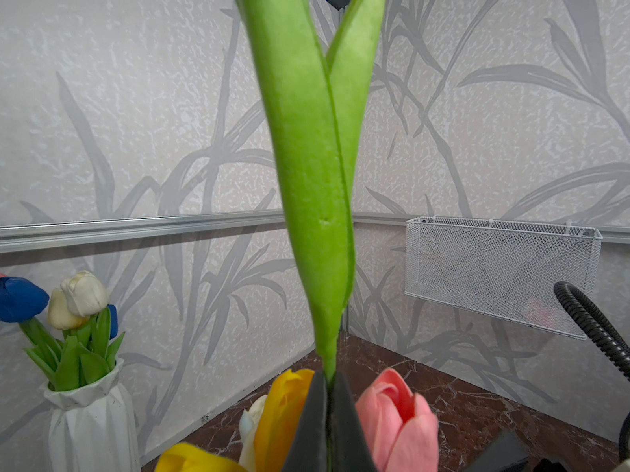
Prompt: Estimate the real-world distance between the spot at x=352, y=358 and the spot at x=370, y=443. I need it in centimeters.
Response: It's about 70.2 centimeters.

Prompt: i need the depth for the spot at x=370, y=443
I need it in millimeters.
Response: I'd say 93 millimeters.

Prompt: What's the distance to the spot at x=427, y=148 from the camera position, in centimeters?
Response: Close to 69.6 centimeters.

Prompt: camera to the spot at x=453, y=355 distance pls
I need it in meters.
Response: 0.709 meters.

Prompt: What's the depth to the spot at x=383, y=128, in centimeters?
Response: The depth is 77.7 centimeters.

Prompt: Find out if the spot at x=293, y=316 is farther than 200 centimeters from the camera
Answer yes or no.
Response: no

